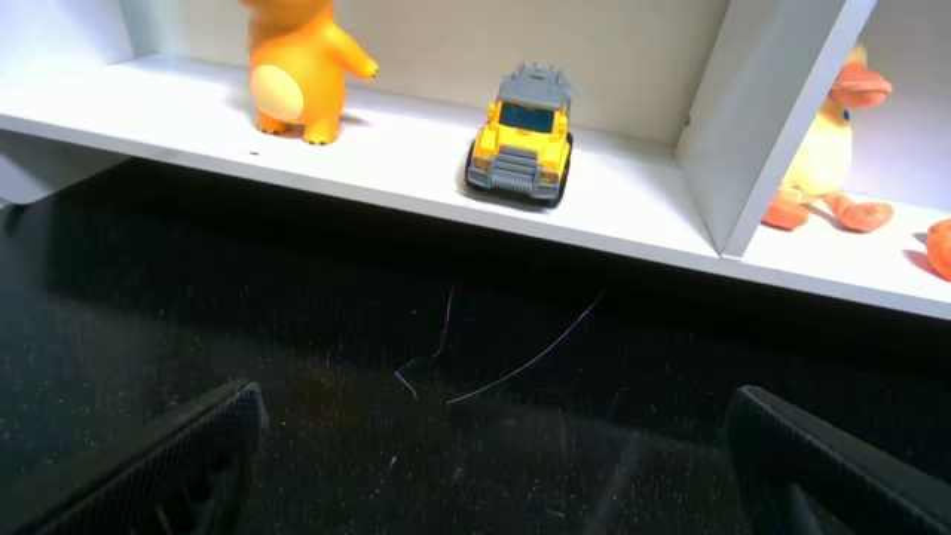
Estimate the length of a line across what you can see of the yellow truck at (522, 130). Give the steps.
True span: about 5.3 cm
Edge pixels: (486, 120), (570, 144)
Span in the image = sqrt((570 - 486)^2 + (144 - 120)^2) = 87 px
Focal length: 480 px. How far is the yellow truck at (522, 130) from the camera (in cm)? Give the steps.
Depth = focal length * true span / span in the image = 480 * 5.3 / 87 = 29.2 cm
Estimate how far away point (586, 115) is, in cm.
43.6
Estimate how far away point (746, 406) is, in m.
0.090
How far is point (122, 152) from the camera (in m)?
0.325
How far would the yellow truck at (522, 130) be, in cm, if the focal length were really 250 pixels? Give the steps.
Depth = focal length * true span / span in the image = 250 * 5.3 / 87 = 15.2 cm
